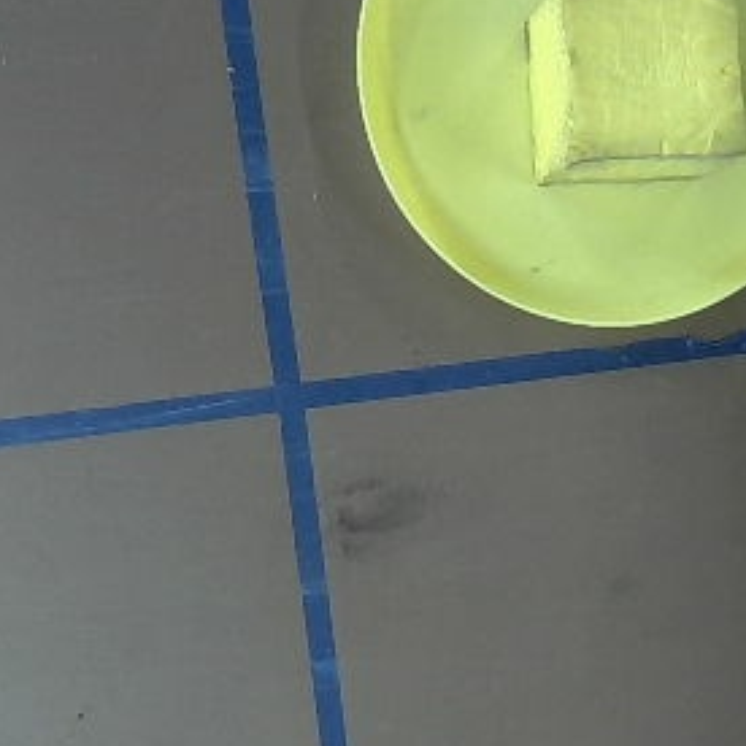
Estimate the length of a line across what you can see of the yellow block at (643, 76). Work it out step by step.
Real size ≈ 7.4 cm
Edges: (527, 82), (738, 72)
Size in pixels = sqrt((738 - 527)^2 + (82 - 72)^2) = 211 px
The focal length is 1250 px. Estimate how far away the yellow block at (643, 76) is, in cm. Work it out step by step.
Distance from the camera = focal length * real size / size in pixels = 1250 * 7.4 / 211 = 43.8 cm
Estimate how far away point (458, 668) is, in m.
0.484
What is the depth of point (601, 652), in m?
0.490
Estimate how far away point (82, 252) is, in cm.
45.2
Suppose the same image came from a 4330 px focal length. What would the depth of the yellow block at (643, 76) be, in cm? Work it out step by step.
Distance from the camera = focal length * real size / size in pixels = 4330 * 7.4 / 211 = 151.9 cm
